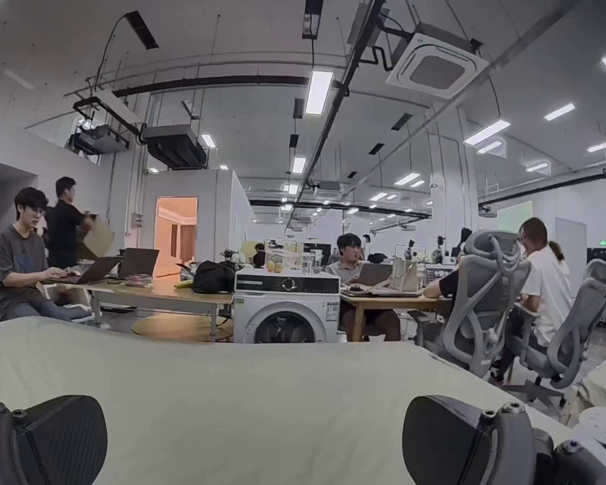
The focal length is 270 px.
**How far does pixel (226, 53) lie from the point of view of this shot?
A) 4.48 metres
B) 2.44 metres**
A)

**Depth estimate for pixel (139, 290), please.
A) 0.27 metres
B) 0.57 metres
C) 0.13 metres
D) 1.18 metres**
D)

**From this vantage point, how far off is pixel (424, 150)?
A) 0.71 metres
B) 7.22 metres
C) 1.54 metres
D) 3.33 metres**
B)

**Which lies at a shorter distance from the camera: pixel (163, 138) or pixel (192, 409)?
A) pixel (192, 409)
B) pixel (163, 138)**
A)

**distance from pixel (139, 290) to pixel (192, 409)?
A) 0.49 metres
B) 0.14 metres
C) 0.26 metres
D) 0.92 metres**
D)

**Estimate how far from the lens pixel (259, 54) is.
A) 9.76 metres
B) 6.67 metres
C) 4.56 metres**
C)

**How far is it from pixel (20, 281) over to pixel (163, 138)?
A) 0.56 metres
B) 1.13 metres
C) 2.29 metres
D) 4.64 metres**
D)

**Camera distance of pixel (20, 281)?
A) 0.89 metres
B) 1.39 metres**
A)

